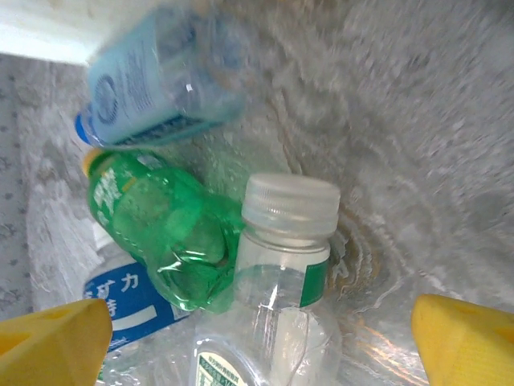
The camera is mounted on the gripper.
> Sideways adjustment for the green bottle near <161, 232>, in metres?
0.049 metres left, roughly.
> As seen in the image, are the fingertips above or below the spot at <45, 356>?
In the image, the fingertips are above the spot at <45, 356>.
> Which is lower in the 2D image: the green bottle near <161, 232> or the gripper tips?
In the 2D image, the gripper tips appear lower than the green bottle near <161, 232>.
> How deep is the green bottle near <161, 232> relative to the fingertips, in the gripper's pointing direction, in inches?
2.5 inches from the fingertips.
